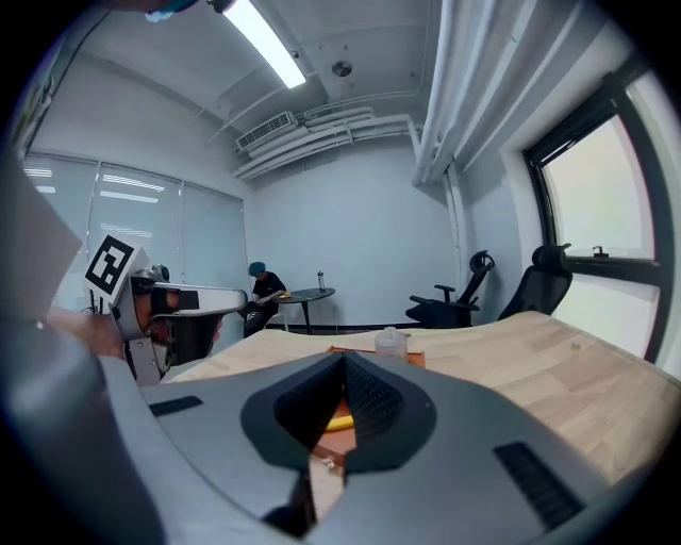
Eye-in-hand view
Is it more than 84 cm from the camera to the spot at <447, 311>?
Yes
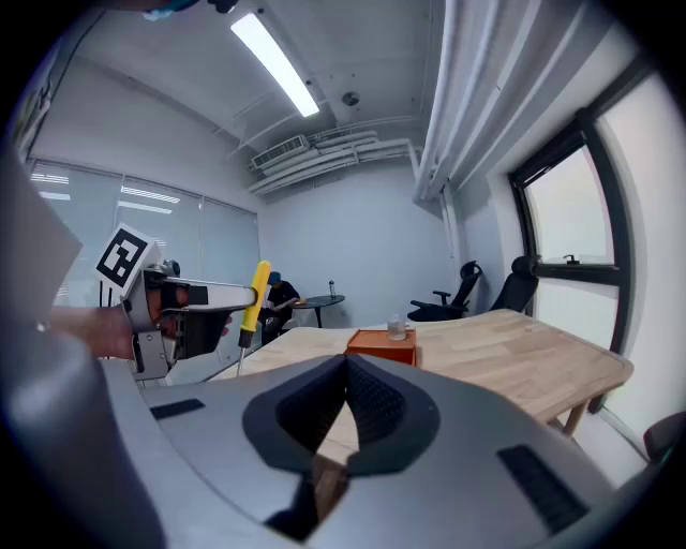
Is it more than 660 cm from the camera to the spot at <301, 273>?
No
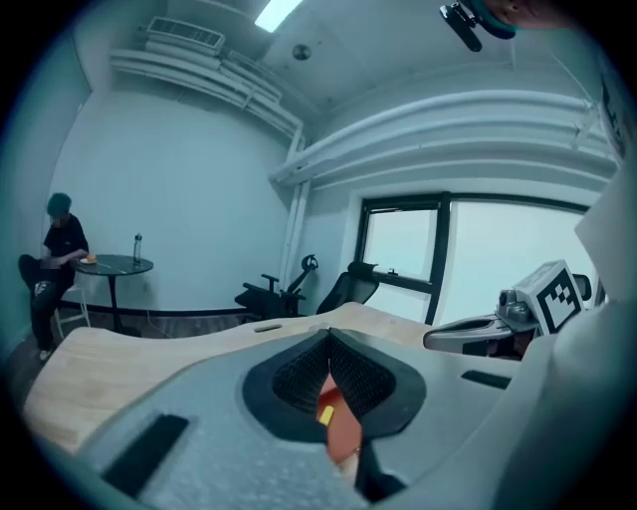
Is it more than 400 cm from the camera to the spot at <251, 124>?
No
